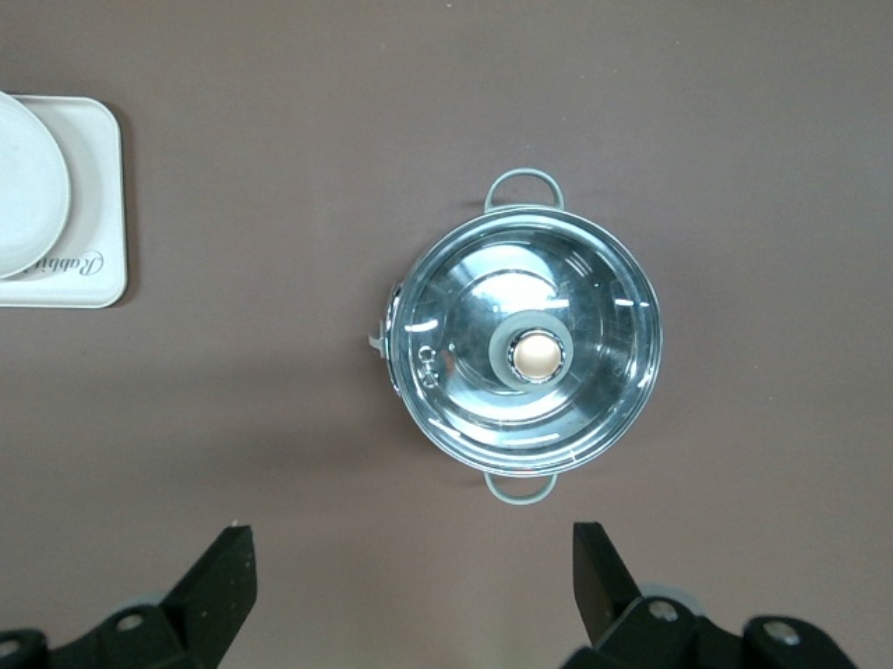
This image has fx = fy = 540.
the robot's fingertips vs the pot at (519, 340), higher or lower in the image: lower
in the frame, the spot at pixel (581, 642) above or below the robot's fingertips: below
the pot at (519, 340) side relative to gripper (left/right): right
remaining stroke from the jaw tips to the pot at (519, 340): 27 centimeters
